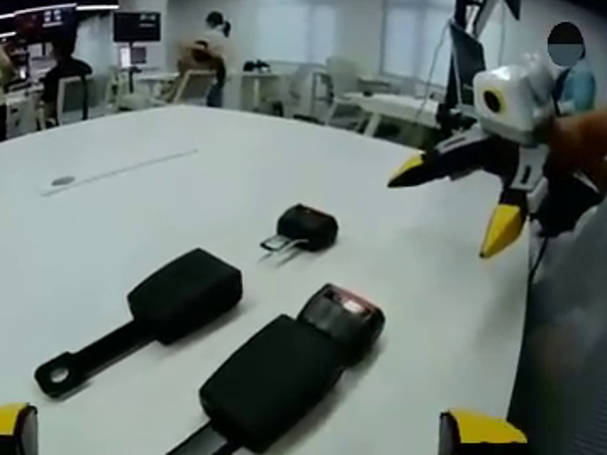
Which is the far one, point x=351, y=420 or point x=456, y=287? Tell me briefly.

Depth comparison of point x=351, y=420 and point x=456, y=287: the farther is point x=456, y=287.

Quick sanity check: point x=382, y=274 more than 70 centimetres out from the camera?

No

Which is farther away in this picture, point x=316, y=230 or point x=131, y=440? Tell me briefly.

Checking point x=316, y=230 against point x=131, y=440, the farther from the camera turns out to be point x=316, y=230.

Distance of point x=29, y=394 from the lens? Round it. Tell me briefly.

Point x=29, y=394 appears at a camera distance of 16 centimetres.

